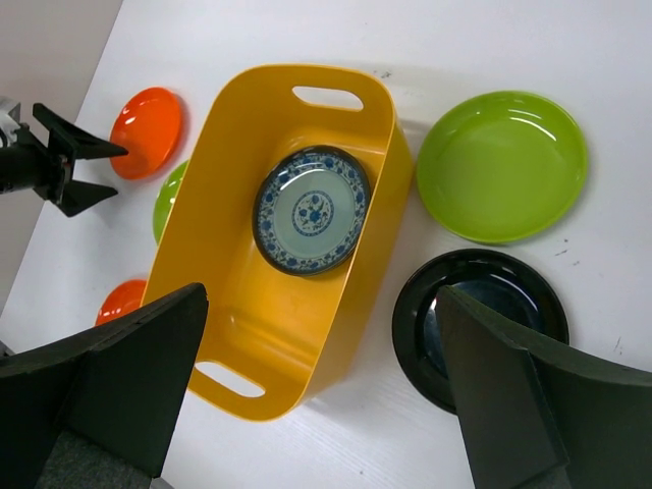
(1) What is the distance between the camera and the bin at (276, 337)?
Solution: 0.459m
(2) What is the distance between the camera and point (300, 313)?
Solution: 0.450m
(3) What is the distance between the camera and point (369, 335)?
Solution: 0.412m
